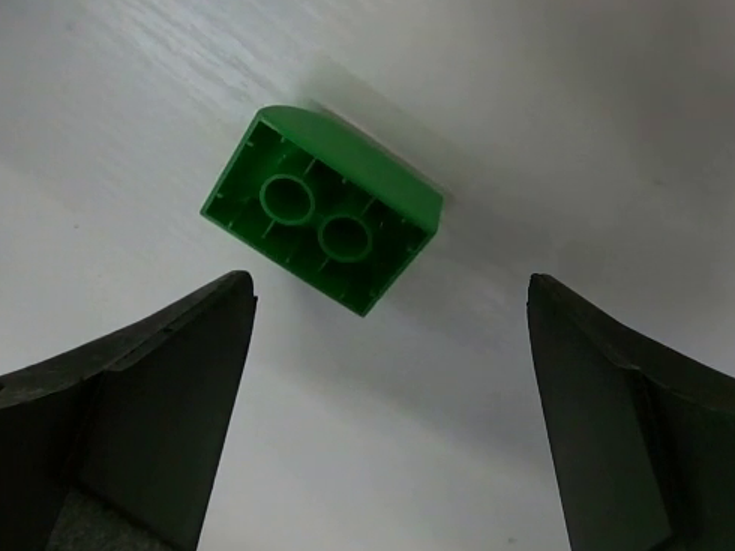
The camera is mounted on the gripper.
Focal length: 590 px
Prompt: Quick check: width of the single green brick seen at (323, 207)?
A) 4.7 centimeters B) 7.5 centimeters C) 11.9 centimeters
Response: A)

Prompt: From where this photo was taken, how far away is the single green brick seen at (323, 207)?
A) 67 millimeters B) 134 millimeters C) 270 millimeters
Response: B)

